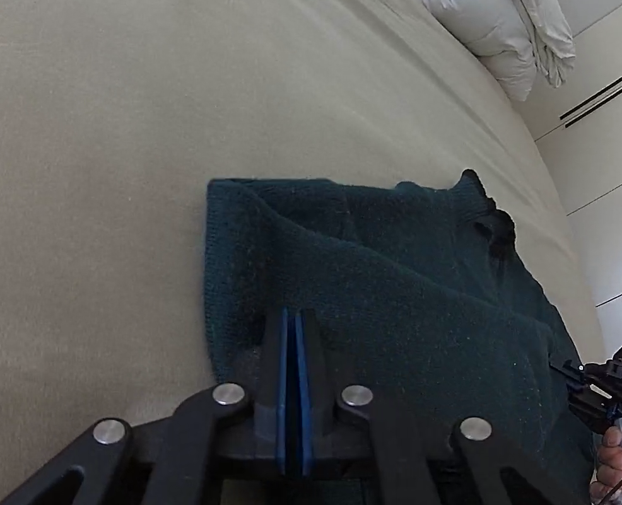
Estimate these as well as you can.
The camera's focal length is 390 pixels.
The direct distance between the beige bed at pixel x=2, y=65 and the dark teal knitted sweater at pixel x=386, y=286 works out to 17.1 cm.
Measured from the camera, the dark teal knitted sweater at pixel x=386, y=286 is 16.9 cm away.
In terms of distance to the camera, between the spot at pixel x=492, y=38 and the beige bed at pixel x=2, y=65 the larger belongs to the spot at pixel x=492, y=38.
